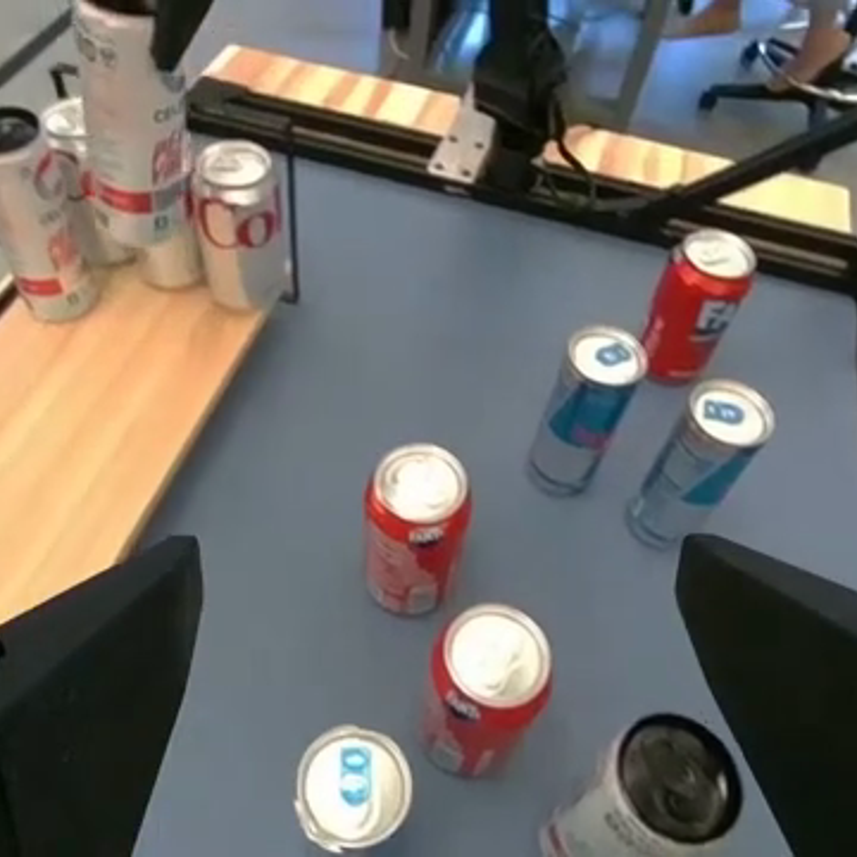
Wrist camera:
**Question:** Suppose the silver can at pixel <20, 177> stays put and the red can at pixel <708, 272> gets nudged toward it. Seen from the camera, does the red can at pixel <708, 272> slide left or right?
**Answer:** left

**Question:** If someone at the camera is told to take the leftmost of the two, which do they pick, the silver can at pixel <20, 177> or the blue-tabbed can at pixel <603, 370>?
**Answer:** the silver can

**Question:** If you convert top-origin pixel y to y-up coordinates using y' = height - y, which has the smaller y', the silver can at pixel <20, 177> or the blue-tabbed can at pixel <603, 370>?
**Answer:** the blue-tabbed can

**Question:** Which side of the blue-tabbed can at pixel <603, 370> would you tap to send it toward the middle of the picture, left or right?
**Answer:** right

